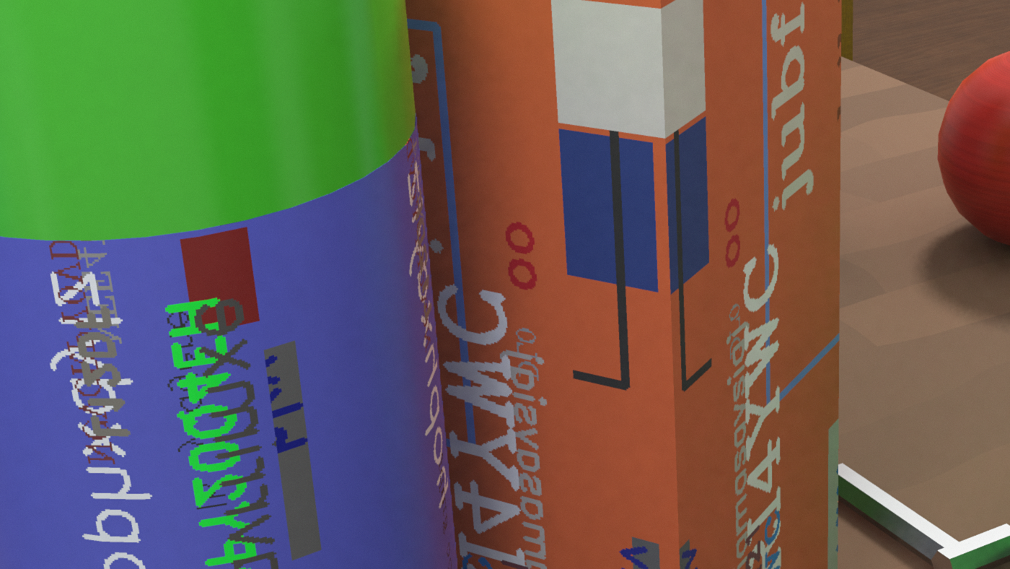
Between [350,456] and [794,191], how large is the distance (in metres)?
0.106

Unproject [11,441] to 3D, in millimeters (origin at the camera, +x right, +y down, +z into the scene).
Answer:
(-70, 22, 268)

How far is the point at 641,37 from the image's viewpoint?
0.938ft

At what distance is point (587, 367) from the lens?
31.7 cm

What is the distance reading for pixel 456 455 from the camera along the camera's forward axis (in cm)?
34.1

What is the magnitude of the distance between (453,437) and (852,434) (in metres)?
0.180

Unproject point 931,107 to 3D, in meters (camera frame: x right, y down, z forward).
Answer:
(0.159, -0.066, 0.708)

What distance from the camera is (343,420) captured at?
271mm

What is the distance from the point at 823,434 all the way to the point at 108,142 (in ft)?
0.582

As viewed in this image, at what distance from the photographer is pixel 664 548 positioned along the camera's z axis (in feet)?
1.060

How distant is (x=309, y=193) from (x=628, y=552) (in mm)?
104

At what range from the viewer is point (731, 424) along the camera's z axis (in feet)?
1.087

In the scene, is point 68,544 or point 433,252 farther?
point 433,252

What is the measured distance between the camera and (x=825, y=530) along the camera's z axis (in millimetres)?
381

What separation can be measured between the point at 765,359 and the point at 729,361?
0.016m

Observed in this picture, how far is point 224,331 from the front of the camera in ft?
0.841

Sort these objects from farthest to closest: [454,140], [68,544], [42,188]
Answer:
1. [454,140]
2. [68,544]
3. [42,188]

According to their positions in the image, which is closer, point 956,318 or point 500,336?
point 500,336

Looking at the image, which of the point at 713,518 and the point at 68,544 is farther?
the point at 713,518

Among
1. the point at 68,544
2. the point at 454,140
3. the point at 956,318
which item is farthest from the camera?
the point at 956,318

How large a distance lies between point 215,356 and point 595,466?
89 mm

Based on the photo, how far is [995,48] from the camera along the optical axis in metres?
3.089

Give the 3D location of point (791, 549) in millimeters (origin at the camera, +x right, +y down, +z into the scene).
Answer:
(56, 51, 367)
